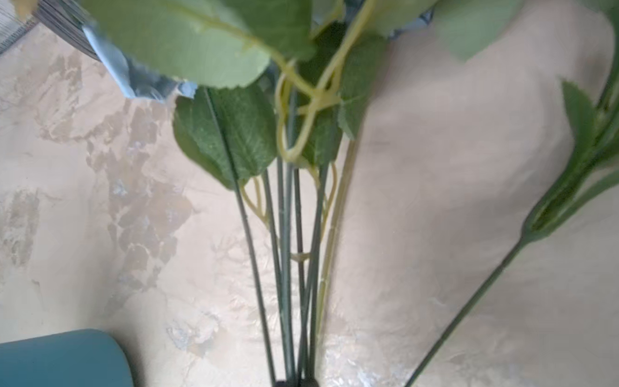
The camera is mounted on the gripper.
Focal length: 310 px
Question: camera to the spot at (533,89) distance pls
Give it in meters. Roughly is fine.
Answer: The spot at (533,89) sits about 0.14 meters away.

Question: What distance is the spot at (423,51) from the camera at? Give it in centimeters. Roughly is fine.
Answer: That's 16 centimeters.

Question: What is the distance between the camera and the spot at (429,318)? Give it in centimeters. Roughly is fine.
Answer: Close to 14 centimeters.

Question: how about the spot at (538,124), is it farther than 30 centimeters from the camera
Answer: No

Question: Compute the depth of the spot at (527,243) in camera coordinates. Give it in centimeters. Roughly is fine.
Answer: The spot at (527,243) sits about 13 centimeters away.

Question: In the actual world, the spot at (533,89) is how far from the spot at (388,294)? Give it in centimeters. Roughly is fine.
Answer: My estimate is 10 centimeters.

